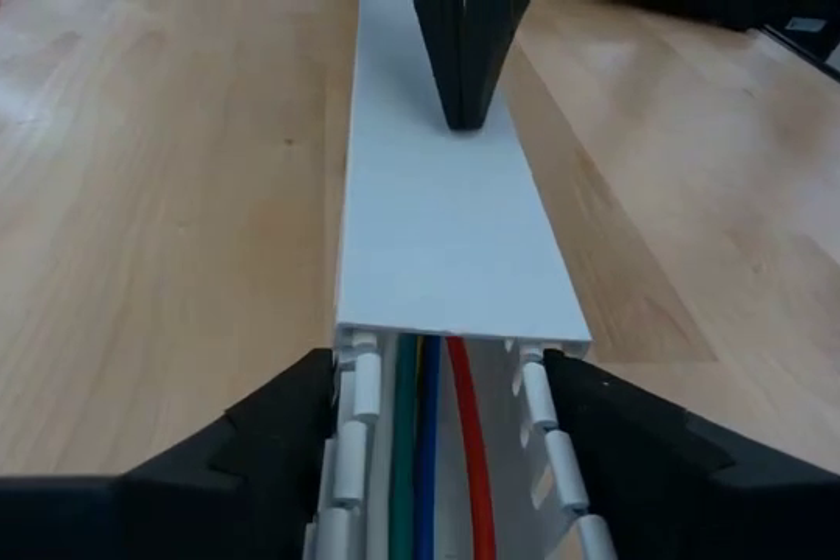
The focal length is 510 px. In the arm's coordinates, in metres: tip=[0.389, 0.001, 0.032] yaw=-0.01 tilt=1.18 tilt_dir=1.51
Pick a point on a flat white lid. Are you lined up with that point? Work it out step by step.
Flat white lid: at (451, 234)
Spot straight below the gripper: (445, 372)
Offset right in the picture ≈ 0.000 m
Offset up in the picture ≈ 0.028 m
Picture right, in the arm's axes = (cos(yaw), sin(yaw)) = (cos(-0.01), sin(-0.01)) = (1.000, -0.010)
Picture up, in the arm's axes = (-sin(yaw), cos(yaw)) = (0.010, 1.000)
Move = offset right × picture right + offset up × picture up = 0.000 × (1.000, -0.010) + 0.028 × (0.010, 1.000) = (0.000, 0.028) m
Target = tip + move = (0.389, 0.001) + (0.000, 0.028) = (0.389, 0.029) m
Length of the move = √(0.000² + 0.028²) = 0.028 m
Lined up (within 0.02 m)? 0.028 ≥ 0.02, so no
